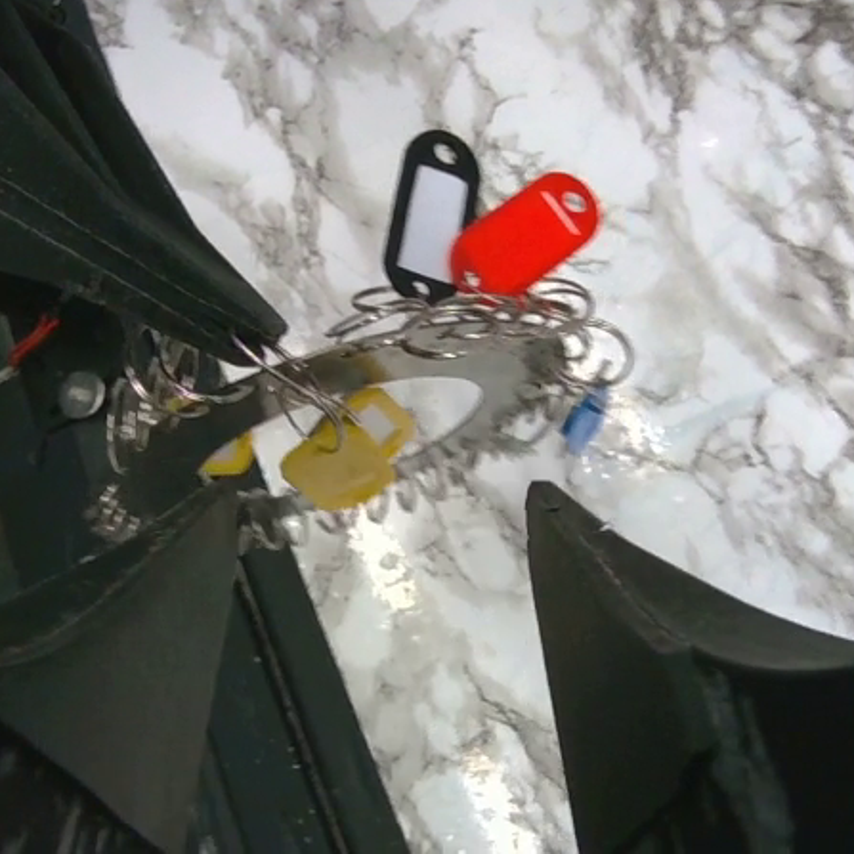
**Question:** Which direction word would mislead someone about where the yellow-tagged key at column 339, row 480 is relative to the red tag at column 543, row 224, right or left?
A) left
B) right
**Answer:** B

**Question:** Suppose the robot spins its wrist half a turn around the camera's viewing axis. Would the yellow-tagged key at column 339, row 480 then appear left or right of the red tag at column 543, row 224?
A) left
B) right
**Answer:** B

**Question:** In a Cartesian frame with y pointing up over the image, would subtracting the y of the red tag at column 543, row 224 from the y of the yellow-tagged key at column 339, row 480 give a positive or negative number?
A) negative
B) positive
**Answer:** A

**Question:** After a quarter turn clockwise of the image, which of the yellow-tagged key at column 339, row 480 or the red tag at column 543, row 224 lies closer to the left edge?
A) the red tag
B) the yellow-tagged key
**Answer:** B

